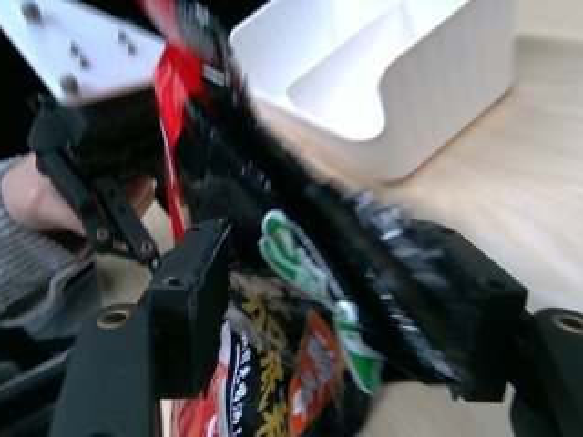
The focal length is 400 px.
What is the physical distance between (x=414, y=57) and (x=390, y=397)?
180 millimetres

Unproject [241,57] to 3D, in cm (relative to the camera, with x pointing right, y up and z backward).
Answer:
(-5.1, 16.3, -39.8)

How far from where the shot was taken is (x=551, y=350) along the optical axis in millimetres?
65

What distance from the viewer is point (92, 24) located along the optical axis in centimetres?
17.8

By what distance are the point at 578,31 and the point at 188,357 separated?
365mm

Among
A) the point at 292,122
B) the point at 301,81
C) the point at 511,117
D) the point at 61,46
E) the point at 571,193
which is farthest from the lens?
the point at 292,122

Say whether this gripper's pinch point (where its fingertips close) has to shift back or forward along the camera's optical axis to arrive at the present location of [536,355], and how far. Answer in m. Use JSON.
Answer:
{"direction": "back", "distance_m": 0.044}

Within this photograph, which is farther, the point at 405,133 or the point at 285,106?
the point at 285,106

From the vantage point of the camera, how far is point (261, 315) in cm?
15.1

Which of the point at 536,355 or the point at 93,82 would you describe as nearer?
the point at 536,355

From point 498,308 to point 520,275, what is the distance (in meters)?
0.152

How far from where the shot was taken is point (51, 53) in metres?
0.167

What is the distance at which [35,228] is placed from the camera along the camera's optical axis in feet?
0.935

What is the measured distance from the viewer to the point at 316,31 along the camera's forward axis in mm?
425

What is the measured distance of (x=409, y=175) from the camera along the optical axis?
0.930ft

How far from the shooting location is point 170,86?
0.453ft

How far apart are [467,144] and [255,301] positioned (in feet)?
0.670

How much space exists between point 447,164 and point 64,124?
0.235 meters

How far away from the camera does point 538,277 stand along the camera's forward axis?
7.84 inches

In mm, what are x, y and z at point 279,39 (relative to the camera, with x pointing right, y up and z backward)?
(-13, 188, -413)

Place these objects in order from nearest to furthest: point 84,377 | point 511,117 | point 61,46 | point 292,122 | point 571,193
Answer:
1. point 84,377
2. point 61,46
3. point 571,193
4. point 511,117
5. point 292,122

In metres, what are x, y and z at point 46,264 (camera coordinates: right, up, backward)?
(-0.194, -0.037, -0.305)

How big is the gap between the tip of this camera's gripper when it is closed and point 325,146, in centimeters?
23.8

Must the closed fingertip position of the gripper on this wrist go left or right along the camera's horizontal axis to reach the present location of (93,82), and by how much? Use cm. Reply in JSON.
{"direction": "left", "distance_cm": 9.3}

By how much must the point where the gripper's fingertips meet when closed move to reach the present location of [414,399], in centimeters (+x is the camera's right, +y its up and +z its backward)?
(5.3, -7.9, -7.5)

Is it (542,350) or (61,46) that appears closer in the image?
(542,350)

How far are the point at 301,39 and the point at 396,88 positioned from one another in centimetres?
23.3
